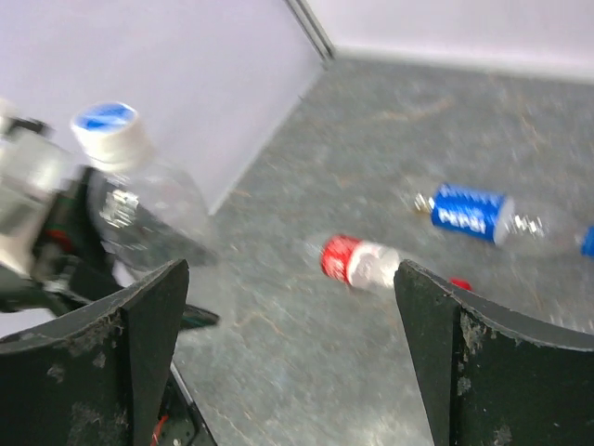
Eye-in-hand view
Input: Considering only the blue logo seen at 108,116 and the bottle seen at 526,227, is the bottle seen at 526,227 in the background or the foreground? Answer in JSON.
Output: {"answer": "the background"}
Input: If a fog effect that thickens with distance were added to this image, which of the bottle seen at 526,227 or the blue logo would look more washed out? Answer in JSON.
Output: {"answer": "the bottle"}
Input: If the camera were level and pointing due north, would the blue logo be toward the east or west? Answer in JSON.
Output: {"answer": "west"}
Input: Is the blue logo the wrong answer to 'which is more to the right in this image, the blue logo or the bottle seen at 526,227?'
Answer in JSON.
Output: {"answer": "yes"}
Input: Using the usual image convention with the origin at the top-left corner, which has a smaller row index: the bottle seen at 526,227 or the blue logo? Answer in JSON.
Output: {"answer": "the blue logo"}
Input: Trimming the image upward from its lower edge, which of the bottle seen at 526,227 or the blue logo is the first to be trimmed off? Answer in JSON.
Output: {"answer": "the bottle"}
